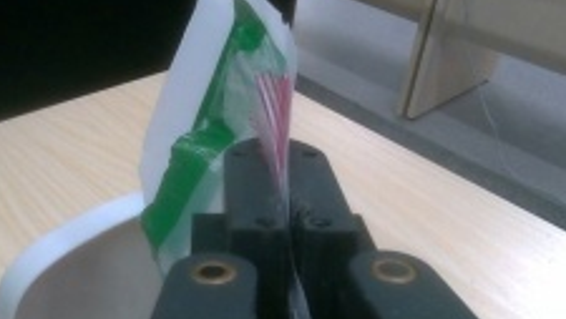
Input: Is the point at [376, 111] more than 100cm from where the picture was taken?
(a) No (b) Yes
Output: (b) Yes
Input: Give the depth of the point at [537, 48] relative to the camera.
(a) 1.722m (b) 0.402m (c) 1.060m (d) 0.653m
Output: (a) 1.722m
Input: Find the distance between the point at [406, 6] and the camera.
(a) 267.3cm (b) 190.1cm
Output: (b) 190.1cm
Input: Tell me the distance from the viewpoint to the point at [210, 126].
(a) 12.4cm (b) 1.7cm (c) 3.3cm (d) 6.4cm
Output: (a) 12.4cm
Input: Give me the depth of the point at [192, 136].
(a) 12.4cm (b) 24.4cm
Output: (a) 12.4cm
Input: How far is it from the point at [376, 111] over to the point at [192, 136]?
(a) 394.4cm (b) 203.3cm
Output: (b) 203.3cm
